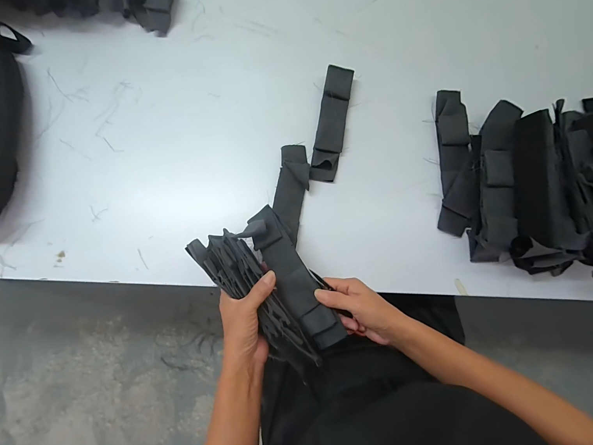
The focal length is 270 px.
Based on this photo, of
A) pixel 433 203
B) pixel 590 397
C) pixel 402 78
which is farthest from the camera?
pixel 590 397

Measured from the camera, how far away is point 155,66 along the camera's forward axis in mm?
497

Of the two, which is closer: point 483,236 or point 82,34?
point 483,236

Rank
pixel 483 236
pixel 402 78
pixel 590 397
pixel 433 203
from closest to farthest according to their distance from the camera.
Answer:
pixel 483 236 < pixel 433 203 < pixel 402 78 < pixel 590 397

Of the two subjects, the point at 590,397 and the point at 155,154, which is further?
the point at 590,397

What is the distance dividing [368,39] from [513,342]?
1256 millimetres

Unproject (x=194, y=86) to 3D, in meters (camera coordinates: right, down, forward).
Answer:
(-0.185, -0.246, 0.488)

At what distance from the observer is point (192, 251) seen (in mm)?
327

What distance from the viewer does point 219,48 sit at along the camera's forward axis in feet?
1.667

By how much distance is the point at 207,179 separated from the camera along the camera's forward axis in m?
0.486

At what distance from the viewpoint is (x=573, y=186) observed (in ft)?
1.134

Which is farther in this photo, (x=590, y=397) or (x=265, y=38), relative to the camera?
(x=590, y=397)

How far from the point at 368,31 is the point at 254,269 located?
1.615 feet

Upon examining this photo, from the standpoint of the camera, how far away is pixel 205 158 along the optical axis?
0.487 metres

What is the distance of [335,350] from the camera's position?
1.377 feet

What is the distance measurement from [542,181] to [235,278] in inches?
16.70

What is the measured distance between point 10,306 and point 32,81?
3.833ft

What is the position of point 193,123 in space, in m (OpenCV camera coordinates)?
(-0.186, -0.179, 0.488)

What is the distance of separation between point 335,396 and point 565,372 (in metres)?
1.367

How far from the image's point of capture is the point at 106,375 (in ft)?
3.863

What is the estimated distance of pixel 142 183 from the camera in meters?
0.460

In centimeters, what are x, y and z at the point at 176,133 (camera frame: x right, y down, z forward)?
(-21.6, -15.9, 48.3)

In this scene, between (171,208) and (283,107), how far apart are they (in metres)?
0.267
